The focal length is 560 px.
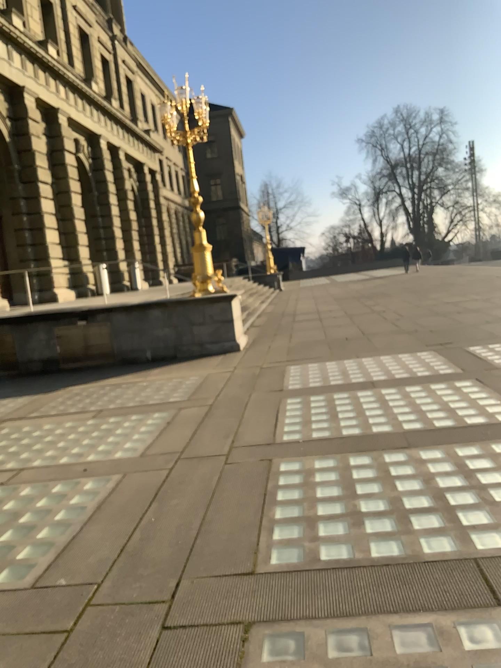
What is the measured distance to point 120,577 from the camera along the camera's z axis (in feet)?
9.92

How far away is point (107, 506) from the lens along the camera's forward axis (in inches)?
156

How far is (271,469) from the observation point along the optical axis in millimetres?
4262

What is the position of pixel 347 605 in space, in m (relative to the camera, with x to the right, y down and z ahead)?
(0.44, 1.26, 2.54)

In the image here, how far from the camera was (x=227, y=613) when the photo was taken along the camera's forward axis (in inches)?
102

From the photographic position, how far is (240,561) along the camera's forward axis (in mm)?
3043

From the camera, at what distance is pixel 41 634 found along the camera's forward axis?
8.53 feet

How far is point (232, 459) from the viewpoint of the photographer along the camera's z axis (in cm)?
456

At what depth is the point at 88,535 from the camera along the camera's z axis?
3.55 m

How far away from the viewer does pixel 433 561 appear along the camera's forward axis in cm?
282

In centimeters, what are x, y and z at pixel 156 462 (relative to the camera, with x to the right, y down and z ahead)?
(-78, 114, 472)

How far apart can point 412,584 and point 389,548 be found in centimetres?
35

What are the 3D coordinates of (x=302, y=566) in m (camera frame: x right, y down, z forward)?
(0.28, 1.24, 2.91)

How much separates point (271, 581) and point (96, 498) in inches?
70.8
